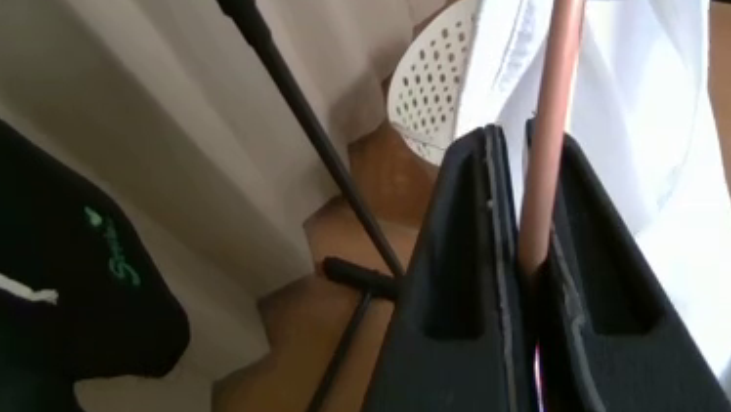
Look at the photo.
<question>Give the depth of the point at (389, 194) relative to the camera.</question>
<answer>approximately 142.1 cm</answer>
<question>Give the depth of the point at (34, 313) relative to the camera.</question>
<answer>approximately 51.2 cm</answer>
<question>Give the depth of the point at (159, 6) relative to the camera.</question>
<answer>approximately 85.5 cm</answer>
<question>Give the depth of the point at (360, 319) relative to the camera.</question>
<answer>approximately 129.3 cm</answer>
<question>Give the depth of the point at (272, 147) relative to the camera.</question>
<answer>approximately 118.4 cm</answer>
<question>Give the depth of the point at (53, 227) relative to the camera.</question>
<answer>approximately 58.4 cm</answer>
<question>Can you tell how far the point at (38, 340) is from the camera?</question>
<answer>approximately 51.1 cm</answer>
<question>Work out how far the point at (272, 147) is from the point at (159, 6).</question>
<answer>approximately 37.5 cm</answer>
